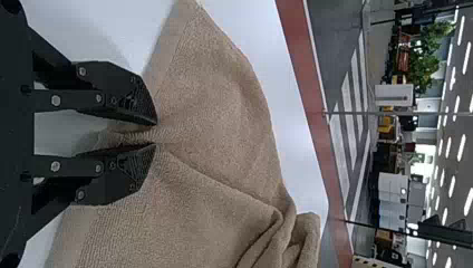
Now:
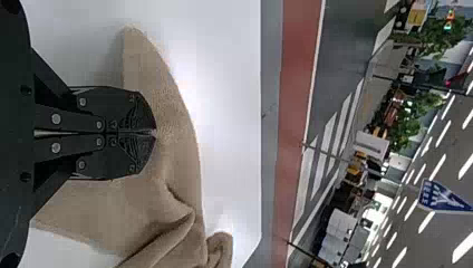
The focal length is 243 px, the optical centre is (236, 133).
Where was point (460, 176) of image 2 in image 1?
out of view
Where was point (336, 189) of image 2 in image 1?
[374, 153]
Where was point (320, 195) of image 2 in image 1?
[360, 164]
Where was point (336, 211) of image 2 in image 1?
[382, 175]
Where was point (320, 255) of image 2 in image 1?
[382, 225]
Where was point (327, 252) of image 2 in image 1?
[388, 220]
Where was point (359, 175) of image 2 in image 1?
[393, 130]
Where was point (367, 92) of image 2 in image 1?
[371, 44]
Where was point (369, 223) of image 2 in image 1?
[420, 178]
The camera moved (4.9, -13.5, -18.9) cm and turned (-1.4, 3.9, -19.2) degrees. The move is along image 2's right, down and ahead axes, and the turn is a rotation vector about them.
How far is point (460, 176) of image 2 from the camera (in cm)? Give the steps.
In image 1: out of view, so can't triangulate
Depth ≈ 543.7 cm
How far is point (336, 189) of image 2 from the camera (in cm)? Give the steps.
In image 1: (374, 153)
Lens distortion: small
Without the rotation = (374, 153) rotated by (1.4, -3.9, 19.2) degrees = (340, 186)
Parallax in x = 340 − 336 = 4 px, too small to triangulate
Depth ≈ 855.8 cm
